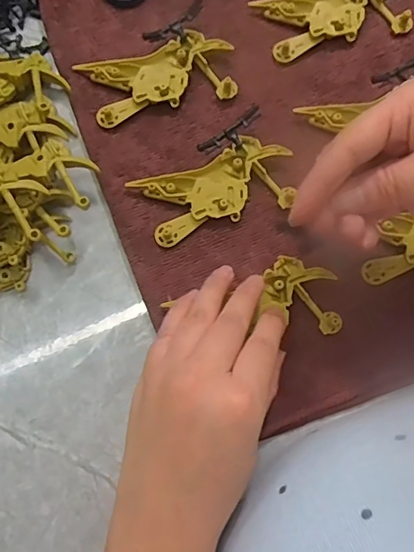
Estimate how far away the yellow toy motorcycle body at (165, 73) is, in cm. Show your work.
Edge pixels: (91, 80), (232, 46)
Real size ≈ 10.1 cm
Apparent size = √((232 - 91)² + (80 - 46)²) = 145 px
Focal length ≈ 500 px
Depth = focal length · real size / apparent size = 500 · 10.1 / 145 = 34.8 cm
